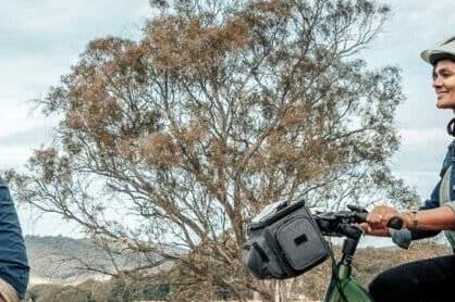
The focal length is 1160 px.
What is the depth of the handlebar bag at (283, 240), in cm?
427.7
